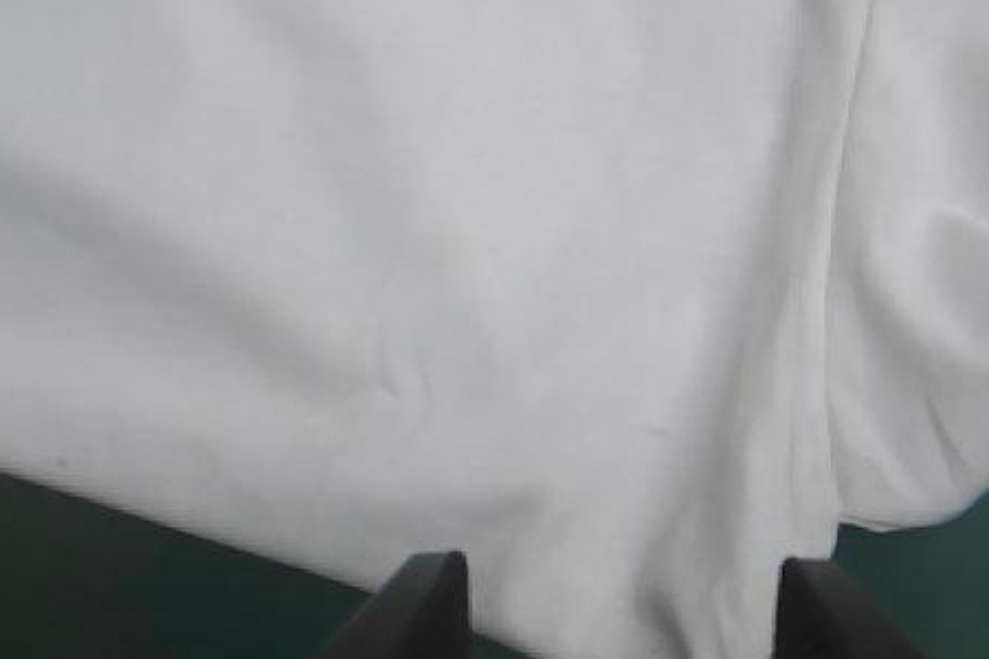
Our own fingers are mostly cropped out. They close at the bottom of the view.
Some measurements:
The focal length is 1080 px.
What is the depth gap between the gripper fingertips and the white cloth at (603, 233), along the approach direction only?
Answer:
Roughly 14.8 cm.
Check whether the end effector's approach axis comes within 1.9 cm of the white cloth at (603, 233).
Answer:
Yes
